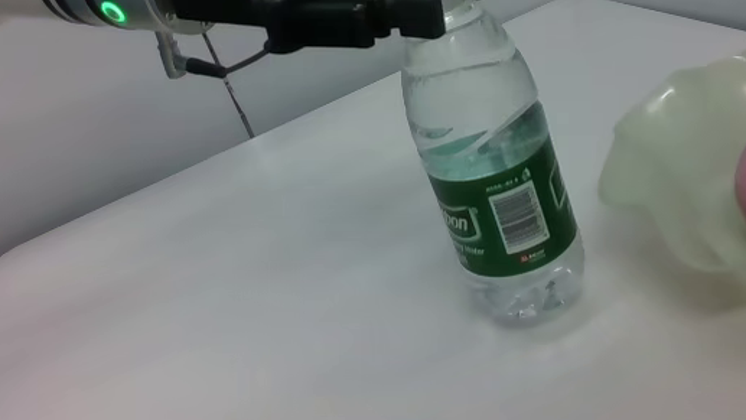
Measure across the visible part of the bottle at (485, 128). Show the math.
Actual size ~ 5.8 cm
Edges: (418, 150), (542, 111)
Size in the image = sqrt((542 - 418)**2 + (150 - 111)**2) = 130 px
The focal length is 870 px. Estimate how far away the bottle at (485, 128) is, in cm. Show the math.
Distance from the camera = focal length * actual size / size in the image = 870 * 5.8 / 130 = 38.8 cm
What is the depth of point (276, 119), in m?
0.84
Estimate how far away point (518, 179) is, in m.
0.38
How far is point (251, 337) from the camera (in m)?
0.51
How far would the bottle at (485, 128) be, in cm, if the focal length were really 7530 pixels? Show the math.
Distance from the camera = focal length * actual size / size in the image = 7530 * 5.8 / 130 = 336.0 cm
